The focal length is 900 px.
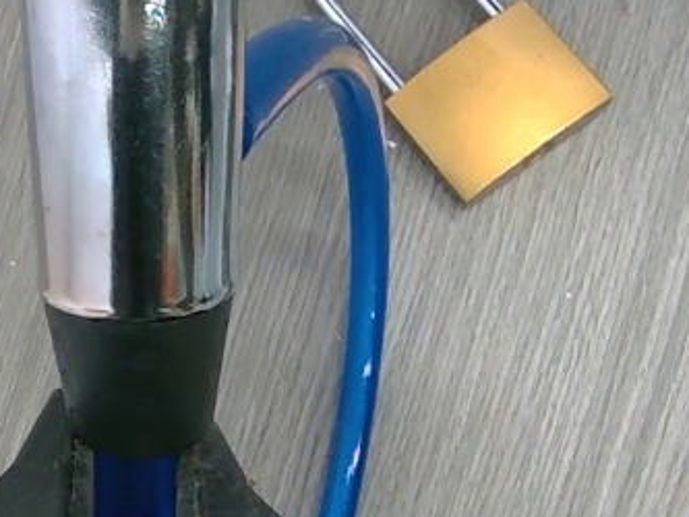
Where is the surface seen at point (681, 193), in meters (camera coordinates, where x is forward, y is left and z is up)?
(0.316, -0.106, 0.020)

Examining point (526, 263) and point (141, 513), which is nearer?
point (141, 513)

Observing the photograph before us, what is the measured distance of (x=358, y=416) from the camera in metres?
0.30

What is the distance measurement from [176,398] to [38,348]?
9.24 inches

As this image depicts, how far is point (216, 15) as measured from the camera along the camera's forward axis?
0.302ft

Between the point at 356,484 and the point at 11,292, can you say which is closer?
the point at 356,484

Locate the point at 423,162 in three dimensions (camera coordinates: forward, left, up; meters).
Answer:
(0.322, -0.025, 0.033)

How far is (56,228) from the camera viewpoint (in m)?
0.10

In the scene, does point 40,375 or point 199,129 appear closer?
point 199,129

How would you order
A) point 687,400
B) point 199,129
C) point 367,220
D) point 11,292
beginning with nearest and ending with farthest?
1. point 199,129
2. point 367,220
3. point 687,400
4. point 11,292

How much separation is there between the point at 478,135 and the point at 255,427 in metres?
0.12

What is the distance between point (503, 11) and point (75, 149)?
246mm

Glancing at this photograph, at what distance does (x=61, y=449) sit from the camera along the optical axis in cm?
10.3

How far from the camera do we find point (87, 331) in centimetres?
9.9

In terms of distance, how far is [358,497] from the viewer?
0.30m

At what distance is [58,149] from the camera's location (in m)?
0.09

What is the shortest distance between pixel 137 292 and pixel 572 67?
0.24 meters

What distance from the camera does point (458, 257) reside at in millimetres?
316

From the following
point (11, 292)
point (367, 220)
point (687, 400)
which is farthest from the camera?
point (11, 292)

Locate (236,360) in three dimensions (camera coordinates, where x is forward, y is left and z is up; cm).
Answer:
(31.4, 3.8, -3.6)

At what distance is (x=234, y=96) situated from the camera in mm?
99

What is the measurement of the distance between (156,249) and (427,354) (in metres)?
0.22
